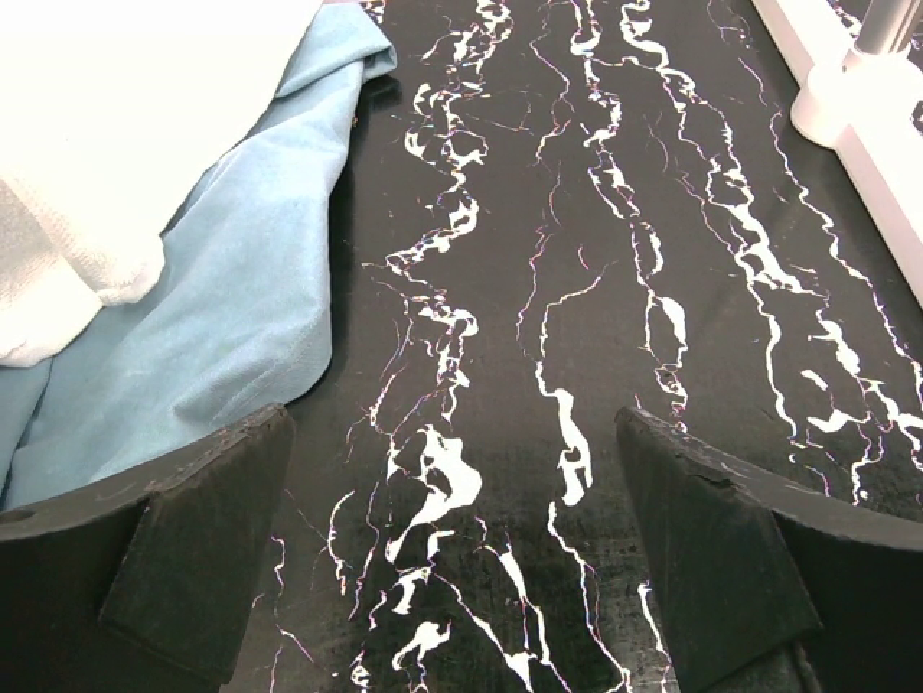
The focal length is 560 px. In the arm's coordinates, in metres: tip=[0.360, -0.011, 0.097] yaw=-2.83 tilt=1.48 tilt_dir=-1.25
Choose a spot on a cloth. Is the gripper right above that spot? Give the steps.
Cloth: pixel (225, 340)
Spot straight below the gripper: (480, 529)
Gap right in the image: about -0.116 m
Gap up in the image: about 0.084 m
Image right, in the arm's axes = (cos(yaw), sin(yaw)) = (cos(-2.83), sin(-2.83)) = (-0.952, -0.307)
Image up, in the arm's axes = (-sin(yaw), cos(yaw)) = (0.307, -0.952)
Move = gap right * image right + gap up * image up = -0.116 * (-0.952, -0.307) + 0.084 * (0.307, -0.952) = (0.136, -0.044) m
Goal = tip + move = (0.360, -0.011) + (0.136, -0.044) = (0.496, -0.055) m
Length of the move = sqrt(0.136^2 + (-0.044)^2) = 0.143 m
Lined up (within 0.02 m)? 0.143 >= 0.02, so no
